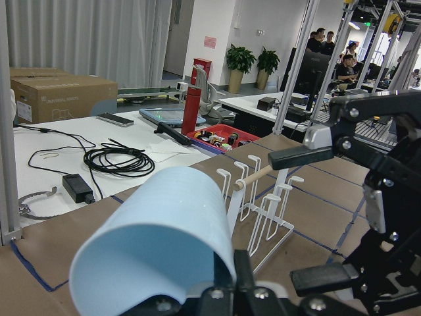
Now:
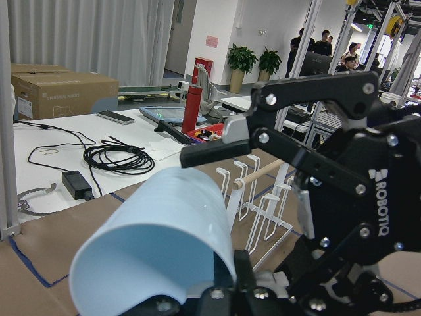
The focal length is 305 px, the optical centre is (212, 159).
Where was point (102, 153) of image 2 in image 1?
[103, 156]
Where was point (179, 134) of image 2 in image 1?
[179, 135]
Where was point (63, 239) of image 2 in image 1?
[65, 243]
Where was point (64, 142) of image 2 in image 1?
[64, 145]
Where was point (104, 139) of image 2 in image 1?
[104, 141]
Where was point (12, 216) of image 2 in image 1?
[13, 221]
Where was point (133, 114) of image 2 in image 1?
[132, 116]
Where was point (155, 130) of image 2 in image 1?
[155, 131]
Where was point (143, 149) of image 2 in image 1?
[143, 151]
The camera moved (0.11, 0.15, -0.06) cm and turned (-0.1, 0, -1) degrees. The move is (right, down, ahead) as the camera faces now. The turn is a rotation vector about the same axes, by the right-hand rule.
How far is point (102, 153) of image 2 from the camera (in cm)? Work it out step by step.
Match in image 1: (103, 156)
Lens distortion: small
Corrected for the turn = (103, 156) rotated by (0.1, 0, 1) degrees = (103, 154)
Parallax in x = 103 − 102 = 1 px, too small to triangulate
Estimated depth ≈ 105.8 cm
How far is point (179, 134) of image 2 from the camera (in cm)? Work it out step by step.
Match in image 1: (179, 135)
Lens distortion: small
Corrected for the turn = (179, 135) rotated by (0.1, 0, 1) degrees = (179, 134)
Parallax in x = 179 − 179 = 0 px, too small to triangulate
Estimated depth ≈ 131.7 cm
